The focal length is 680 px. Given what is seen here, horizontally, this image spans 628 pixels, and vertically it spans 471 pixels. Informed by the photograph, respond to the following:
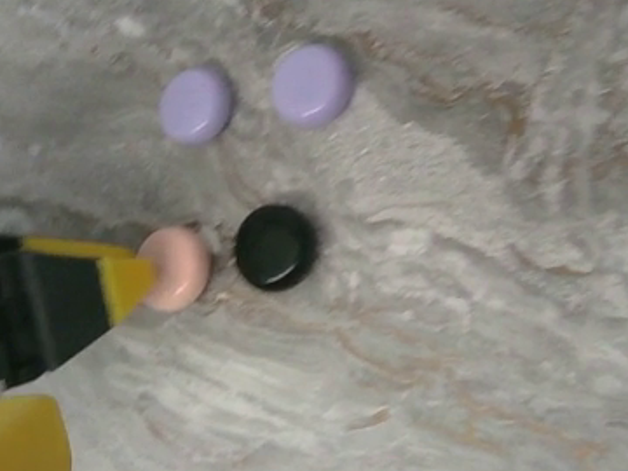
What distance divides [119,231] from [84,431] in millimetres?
124

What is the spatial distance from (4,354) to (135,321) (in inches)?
3.76

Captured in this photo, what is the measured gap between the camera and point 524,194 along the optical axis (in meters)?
0.331

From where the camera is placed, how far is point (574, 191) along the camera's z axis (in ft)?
1.045

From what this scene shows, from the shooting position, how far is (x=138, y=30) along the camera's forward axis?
48.9 cm

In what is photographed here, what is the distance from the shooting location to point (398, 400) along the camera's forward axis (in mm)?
349

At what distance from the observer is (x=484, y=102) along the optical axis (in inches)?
13.74

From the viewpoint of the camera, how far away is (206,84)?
422 millimetres

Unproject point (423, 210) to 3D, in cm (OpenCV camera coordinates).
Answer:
(5.8, -1.4, 35.7)

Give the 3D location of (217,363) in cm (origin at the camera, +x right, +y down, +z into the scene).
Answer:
(-5.4, 7.2, 40.8)

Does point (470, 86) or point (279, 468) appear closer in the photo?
point (470, 86)

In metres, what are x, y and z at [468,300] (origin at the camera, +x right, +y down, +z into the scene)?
(0.077, 0.032, 0.337)

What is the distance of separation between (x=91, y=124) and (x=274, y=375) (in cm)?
23.3

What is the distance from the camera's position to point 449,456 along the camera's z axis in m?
0.331

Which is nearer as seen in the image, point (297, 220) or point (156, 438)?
point (297, 220)

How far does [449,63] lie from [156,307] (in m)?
0.220

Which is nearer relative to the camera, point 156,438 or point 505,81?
point 505,81

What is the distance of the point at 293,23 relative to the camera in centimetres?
42.1

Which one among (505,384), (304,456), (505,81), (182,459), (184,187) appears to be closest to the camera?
(505,384)

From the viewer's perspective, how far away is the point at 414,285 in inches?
13.91

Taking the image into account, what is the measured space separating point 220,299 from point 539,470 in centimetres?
20.0

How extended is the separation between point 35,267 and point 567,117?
0.273 metres

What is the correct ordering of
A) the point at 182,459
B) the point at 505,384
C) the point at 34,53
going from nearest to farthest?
the point at 505,384 < the point at 182,459 < the point at 34,53
